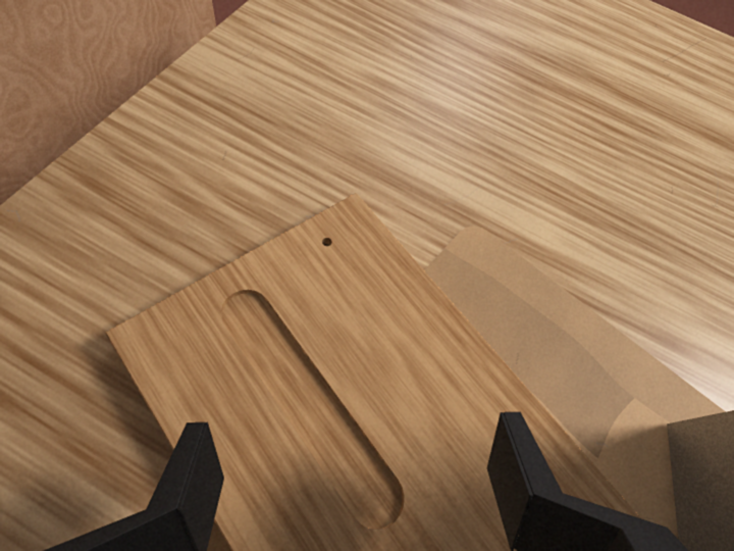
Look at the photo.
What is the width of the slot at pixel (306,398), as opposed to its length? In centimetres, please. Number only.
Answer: 1.8
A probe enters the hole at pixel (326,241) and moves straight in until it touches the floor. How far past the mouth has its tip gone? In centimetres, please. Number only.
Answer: 0.5
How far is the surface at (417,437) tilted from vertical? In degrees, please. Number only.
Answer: 90
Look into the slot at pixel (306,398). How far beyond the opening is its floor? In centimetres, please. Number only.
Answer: 0.3
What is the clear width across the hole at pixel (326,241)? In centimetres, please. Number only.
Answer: 0.4
